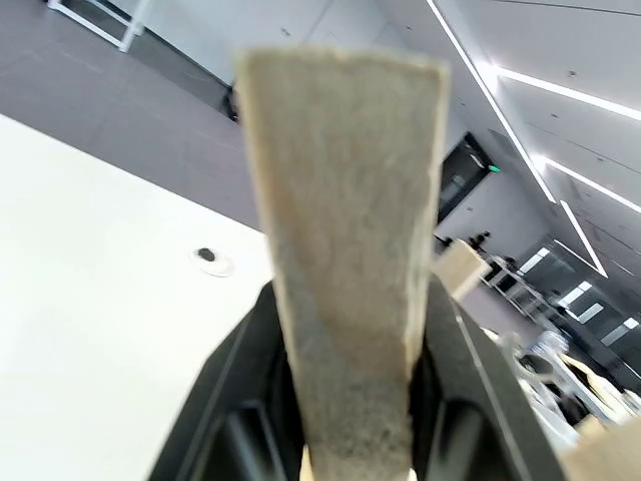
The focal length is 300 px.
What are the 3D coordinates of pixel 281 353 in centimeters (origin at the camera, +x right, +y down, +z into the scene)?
(-0.9, 1.9, 5.9)

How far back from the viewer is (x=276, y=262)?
5.4 cm

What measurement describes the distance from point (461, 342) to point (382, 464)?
0.031m

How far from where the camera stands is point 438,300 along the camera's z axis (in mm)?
66

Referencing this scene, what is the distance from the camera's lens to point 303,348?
0.057 m

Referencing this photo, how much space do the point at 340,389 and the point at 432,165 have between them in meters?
0.045

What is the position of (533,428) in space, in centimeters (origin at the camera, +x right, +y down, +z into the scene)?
(3.3, 2.8, 4.9)

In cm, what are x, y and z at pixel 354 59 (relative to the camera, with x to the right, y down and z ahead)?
(0.4, -3.0, 4.6)

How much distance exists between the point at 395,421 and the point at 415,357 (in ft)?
0.047

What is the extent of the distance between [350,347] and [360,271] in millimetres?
14

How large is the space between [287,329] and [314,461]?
0.032 meters

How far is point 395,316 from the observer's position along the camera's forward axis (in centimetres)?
5.4

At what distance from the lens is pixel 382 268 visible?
0.175ft

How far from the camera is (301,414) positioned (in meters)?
0.063

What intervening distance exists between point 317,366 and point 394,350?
0.048 feet

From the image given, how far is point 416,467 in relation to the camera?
6.1cm

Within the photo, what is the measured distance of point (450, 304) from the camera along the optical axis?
0.066 metres

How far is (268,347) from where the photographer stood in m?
0.059
